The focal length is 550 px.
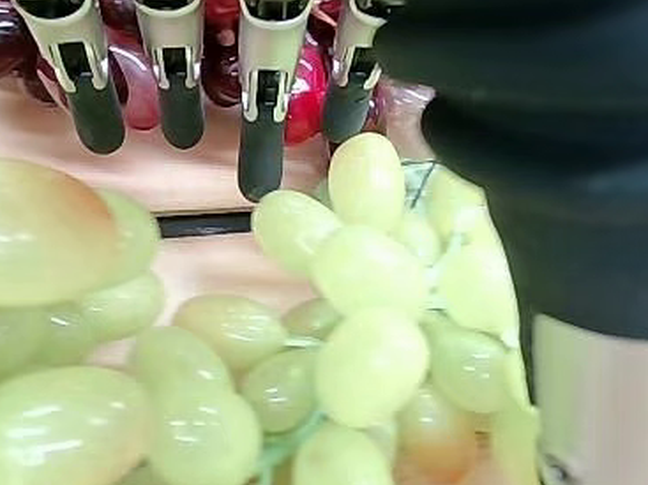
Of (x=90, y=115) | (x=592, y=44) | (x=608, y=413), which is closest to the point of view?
(x=592, y=44)

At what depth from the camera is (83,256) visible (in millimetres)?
99

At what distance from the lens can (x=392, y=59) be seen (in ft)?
0.213

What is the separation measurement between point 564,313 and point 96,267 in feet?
0.260

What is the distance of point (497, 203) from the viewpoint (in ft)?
0.224

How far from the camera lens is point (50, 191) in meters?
0.096

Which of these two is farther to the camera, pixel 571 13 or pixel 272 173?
pixel 272 173

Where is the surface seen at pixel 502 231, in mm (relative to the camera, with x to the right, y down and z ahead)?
(22, -1, 72)

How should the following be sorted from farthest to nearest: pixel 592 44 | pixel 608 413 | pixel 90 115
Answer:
1. pixel 90 115
2. pixel 608 413
3. pixel 592 44

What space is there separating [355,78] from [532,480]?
133 millimetres

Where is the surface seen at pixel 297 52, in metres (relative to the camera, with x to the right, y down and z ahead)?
(-0.008, -0.050, 0.154)

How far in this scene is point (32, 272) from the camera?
0.094m

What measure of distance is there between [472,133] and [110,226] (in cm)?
7.1

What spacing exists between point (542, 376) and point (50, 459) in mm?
88

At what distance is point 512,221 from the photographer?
0.068m

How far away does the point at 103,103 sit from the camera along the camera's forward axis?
0.157 metres

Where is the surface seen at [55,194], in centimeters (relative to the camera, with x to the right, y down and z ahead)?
(-4.8, -0.9, 9.7)

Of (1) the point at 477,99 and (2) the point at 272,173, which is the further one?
(2) the point at 272,173

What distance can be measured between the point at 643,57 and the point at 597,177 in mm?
11

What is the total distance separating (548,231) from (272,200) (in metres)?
0.121

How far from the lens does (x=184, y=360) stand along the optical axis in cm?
13.3

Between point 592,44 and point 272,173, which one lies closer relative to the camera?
point 592,44

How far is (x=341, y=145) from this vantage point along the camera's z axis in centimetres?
19.2
